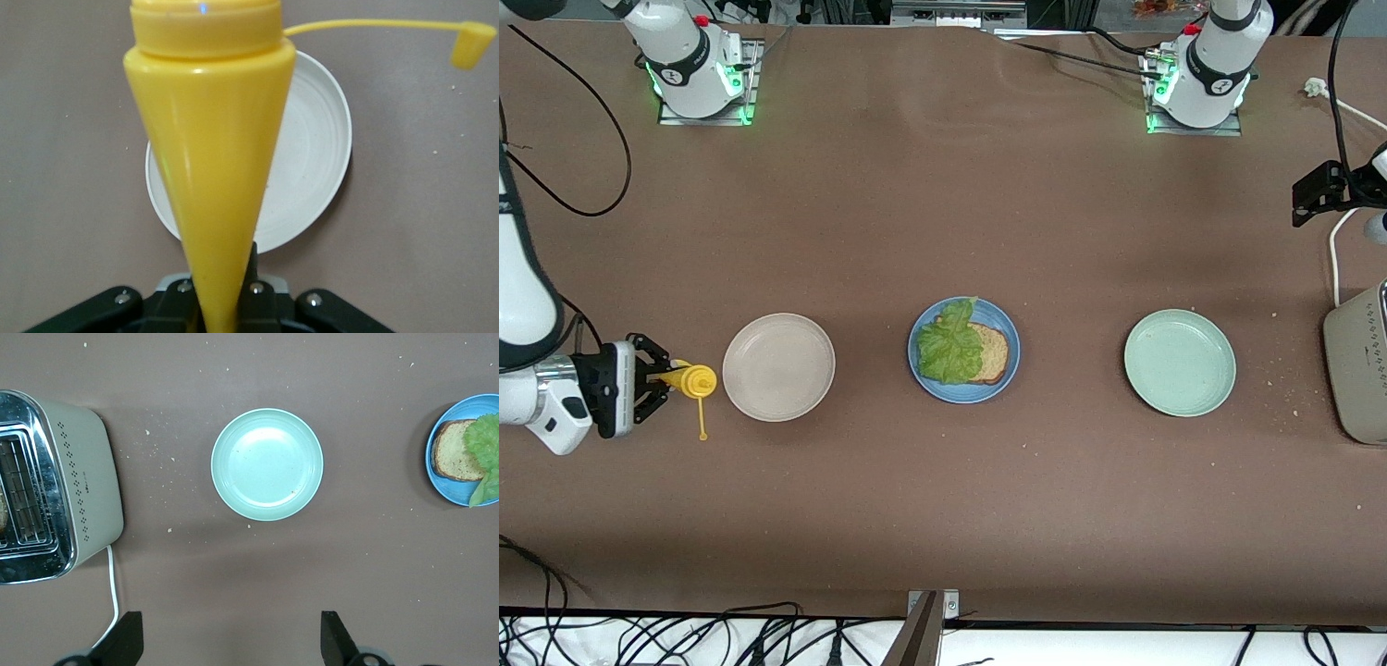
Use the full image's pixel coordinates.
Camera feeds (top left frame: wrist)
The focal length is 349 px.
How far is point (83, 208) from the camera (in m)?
0.384
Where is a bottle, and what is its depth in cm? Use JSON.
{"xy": [207, 125], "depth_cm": 8.9}
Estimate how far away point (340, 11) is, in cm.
35.3
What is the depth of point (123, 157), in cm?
38.9
